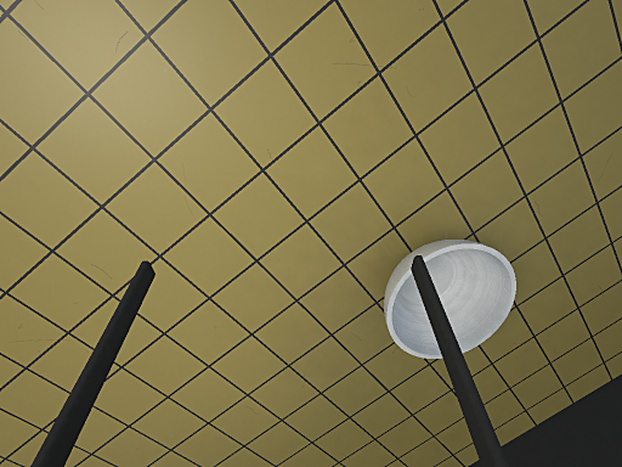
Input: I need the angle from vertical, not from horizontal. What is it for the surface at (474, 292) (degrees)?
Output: 34
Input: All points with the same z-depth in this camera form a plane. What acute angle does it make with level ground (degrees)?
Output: 24
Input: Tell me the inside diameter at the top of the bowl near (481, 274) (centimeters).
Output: 9.0
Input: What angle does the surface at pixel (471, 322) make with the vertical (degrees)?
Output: 21
